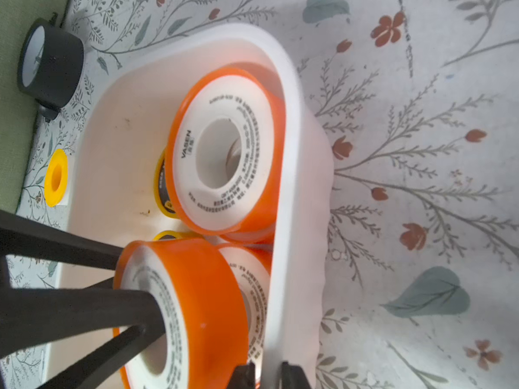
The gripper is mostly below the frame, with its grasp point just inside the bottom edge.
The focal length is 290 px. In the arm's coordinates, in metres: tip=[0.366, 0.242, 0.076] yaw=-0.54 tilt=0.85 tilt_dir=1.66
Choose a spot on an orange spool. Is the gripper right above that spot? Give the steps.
Orange spool: pixel (211, 305)
Spot straight below the gripper: (268, 383)
Offset right in the image ≈ -0.021 m
Offset up in the image ≈ 0.022 m
Image right, in the arm's axes = (cos(yaw), sin(yaw)) = (cos(-0.54), sin(-0.54)) = (0.858, -0.514)
Image up, in the arm's axes = (-sin(yaw), cos(yaw)) = (0.514, 0.858)
Move = offset right × image right + offset up × image up = -0.021 × (0.858, -0.514) + 0.022 × (0.514, 0.858) = (-0.007, 0.030) m
Goal = tip + move = (0.366, 0.242) + (-0.007, 0.030) = (0.359, 0.272) m
Length of the move = √((-0.007)² + 0.030²) = 0.031 m
Lined up (within 0.02 m)? 0.031 ≥ 0.02, so no
